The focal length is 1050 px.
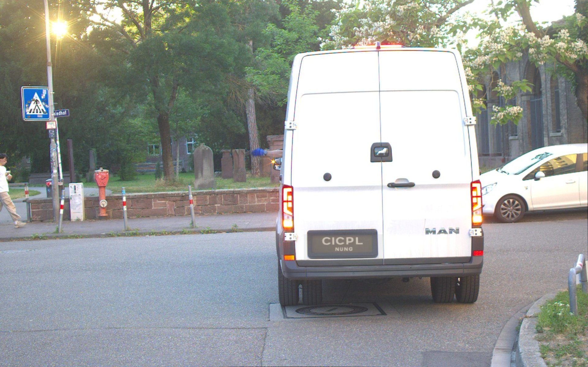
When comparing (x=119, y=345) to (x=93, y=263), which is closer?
(x=119, y=345)

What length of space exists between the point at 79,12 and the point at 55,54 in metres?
4.19

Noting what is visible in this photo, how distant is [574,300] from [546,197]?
41.2 ft

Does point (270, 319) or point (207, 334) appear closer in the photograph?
point (207, 334)

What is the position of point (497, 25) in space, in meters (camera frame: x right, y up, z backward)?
(4.55, 3.39, -23.19)

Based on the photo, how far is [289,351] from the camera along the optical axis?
8.53 m

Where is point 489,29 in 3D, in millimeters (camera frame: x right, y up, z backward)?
(4408, 3328, -23387)

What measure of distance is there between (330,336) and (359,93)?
2.25m

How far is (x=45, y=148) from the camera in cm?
6770

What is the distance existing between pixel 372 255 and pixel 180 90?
133ft

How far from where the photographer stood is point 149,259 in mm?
16259

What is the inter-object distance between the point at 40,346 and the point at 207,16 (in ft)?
113

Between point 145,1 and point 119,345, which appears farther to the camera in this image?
point 145,1

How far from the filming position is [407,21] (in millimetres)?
24472

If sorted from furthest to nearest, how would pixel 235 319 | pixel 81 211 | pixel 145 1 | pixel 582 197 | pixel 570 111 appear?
pixel 145 1, pixel 570 111, pixel 81 211, pixel 582 197, pixel 235 319

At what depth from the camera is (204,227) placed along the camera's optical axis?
23.3 m

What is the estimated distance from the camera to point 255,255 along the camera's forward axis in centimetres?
1648

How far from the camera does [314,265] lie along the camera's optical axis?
384 inches

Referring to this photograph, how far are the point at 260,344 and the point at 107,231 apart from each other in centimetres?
1509

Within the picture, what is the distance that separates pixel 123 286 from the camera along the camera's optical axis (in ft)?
42.3

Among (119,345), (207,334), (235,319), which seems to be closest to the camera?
(119,345)

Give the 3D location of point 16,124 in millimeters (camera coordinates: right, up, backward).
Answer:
(-18056, 3620, -68919)

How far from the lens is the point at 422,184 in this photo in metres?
9.70
